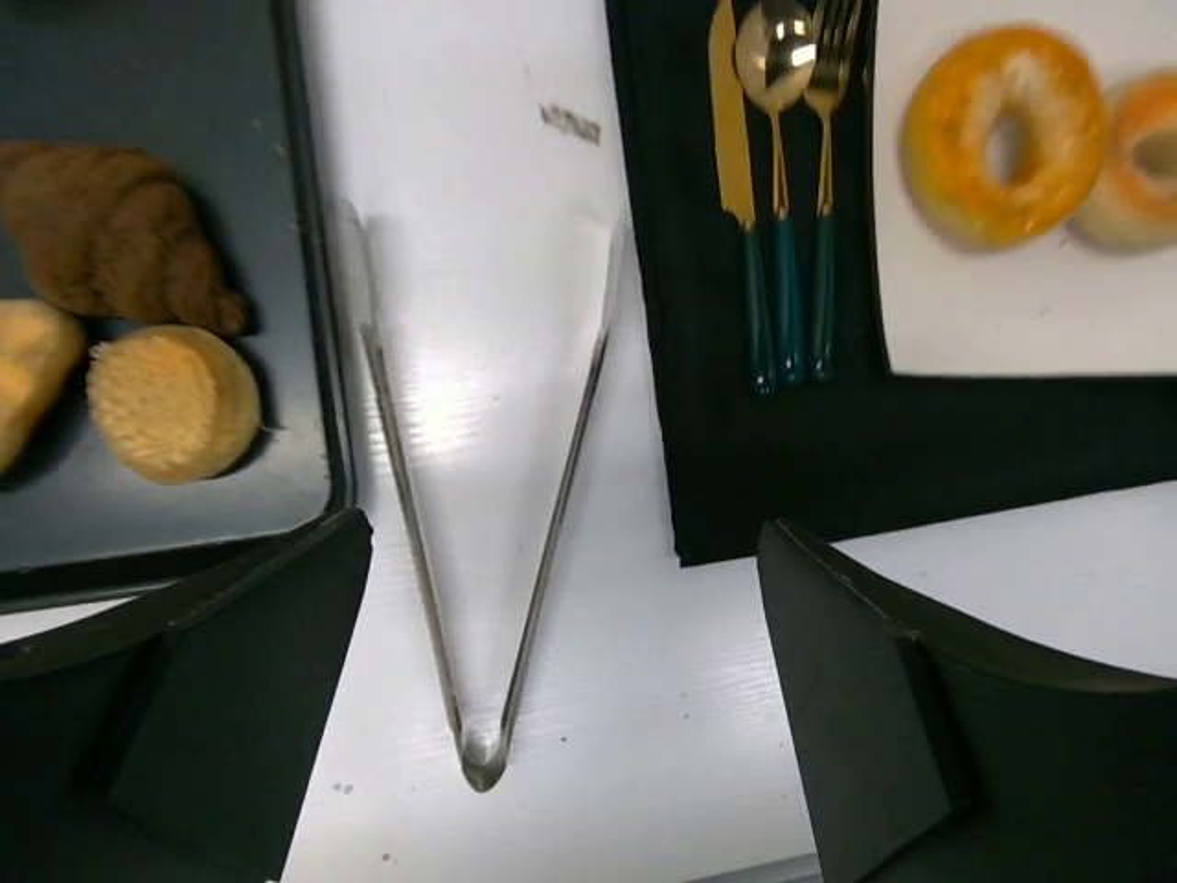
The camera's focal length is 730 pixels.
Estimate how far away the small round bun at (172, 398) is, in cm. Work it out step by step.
True size ≈ 6.5 cm
Edges: (156, 326), (192, 482)
Size in the image = √((192 - 156)² + (482 - 326)²) = 160 px
Depth = focal length · true size / size in the image = 730 · 6.5 / 160 = 29.7 cm
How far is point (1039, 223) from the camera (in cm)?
32.3
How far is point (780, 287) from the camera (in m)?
0.347
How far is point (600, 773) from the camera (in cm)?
35.8
